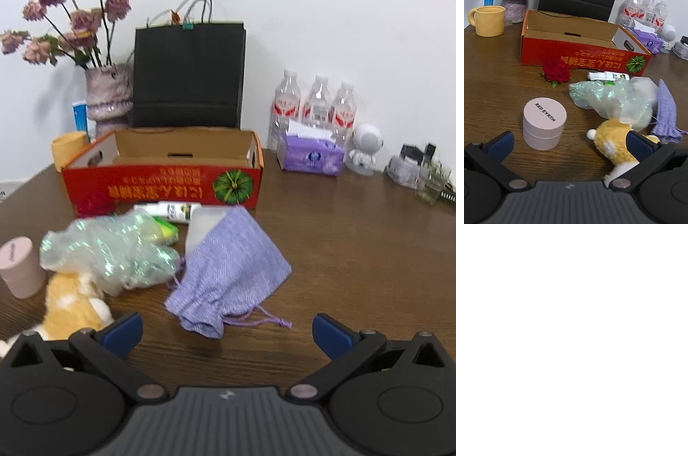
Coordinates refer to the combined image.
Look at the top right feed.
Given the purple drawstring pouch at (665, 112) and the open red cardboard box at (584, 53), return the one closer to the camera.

The purple drawstring pouch.

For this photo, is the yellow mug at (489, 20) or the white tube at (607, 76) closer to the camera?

The white tube.

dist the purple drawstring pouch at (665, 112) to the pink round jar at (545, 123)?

22.4 cm.

